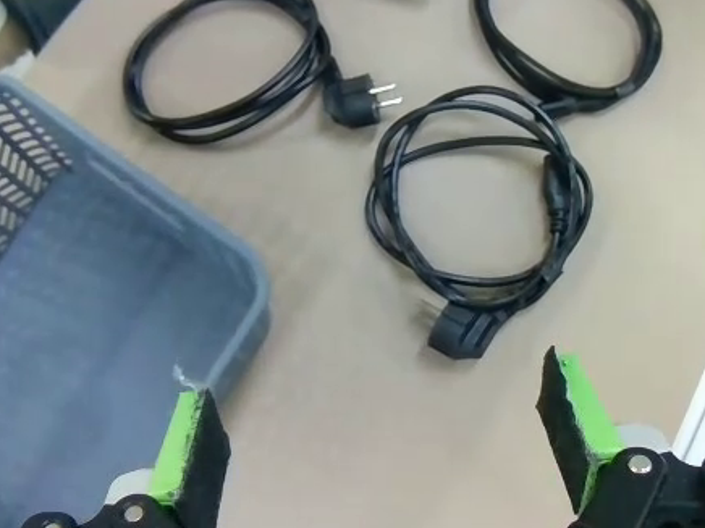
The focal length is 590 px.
what depth is the spot at (x=13, y=354) at
Answer: 38.2 centimeters.
How far does the camera sit from the spot at (x=613, y=128)?
Answer: 43.0 centimeters.
If you stretched a string from the spot at (x=262, y=175) straight to the spot at (x=644, y=92), how long would it be?
Answer: 32.1 centimeters.
